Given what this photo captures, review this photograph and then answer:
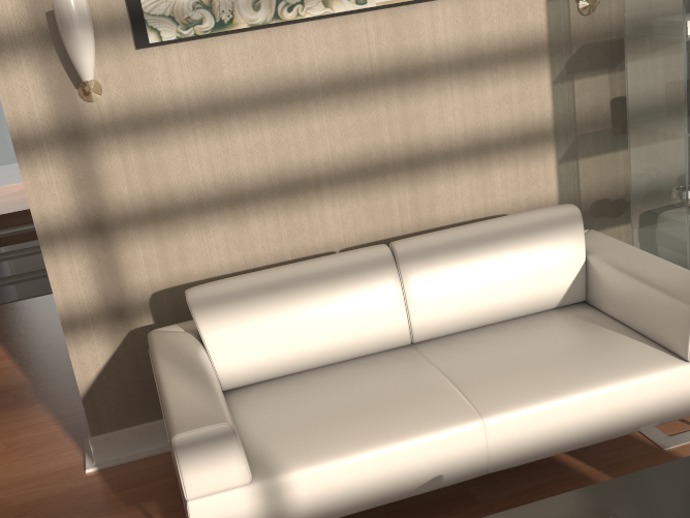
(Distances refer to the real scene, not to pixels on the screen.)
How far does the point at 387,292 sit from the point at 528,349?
20.4 inches

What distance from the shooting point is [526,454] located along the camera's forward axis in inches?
108

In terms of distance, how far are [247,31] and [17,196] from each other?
257 inches

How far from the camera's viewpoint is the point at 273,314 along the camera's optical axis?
3.08m

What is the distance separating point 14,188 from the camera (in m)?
9.60

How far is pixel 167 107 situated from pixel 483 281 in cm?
128

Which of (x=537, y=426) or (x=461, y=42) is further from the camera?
(x=461, y=42)

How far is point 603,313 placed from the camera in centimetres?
327

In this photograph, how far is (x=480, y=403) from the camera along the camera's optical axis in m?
2.74

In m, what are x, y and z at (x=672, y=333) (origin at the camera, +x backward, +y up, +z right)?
(-2.87, -0.23, 1.03)

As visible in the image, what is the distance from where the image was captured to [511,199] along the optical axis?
375 cm

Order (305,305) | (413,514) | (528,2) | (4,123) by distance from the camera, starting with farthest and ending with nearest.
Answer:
(4,123)
(528,2)
(305,305)
(413,514)

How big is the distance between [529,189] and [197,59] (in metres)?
1.43

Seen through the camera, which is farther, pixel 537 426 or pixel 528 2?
pixel 528 2

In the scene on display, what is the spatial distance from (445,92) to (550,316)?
37.6 inches

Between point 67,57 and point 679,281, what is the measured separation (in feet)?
7.09

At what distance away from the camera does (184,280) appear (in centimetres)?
346

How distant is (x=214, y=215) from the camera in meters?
3.43

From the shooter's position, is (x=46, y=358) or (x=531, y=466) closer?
(x=531, y=466)

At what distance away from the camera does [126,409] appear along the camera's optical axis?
3523 mm

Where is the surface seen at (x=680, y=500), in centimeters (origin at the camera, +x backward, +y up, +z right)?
(-228, -61, 84)

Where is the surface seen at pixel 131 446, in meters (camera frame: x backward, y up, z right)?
(-3.55, -0.73, -0.83)

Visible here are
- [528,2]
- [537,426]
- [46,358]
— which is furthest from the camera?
[46,358]
